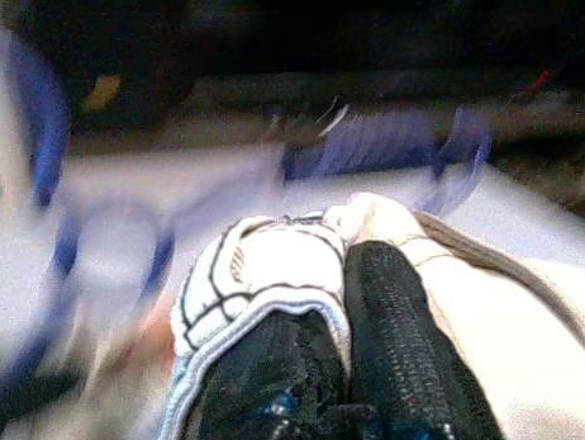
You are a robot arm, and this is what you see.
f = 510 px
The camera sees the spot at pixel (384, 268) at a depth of 3.2 inches.
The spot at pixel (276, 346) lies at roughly 2.6 inches from the camera.
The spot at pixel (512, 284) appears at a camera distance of 4.2 inches.
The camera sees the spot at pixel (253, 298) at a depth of 3.0 inches.
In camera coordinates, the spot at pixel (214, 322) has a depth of 3.0 inches.
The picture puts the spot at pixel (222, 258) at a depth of 3.3 inches.
